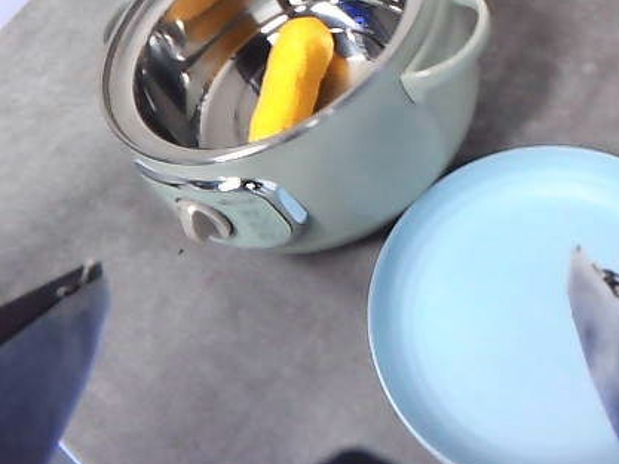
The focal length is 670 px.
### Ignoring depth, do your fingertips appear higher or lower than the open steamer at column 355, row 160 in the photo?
lower

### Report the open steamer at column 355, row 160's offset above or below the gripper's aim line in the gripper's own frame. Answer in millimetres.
75 mm down

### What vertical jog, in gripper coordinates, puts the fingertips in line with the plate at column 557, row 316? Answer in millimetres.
156 mm down

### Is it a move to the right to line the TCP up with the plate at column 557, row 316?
yes

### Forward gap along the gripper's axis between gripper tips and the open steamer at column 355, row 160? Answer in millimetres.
about 247 mm

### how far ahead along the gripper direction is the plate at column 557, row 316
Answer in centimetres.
about 20.9 cm

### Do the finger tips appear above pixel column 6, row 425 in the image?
yes

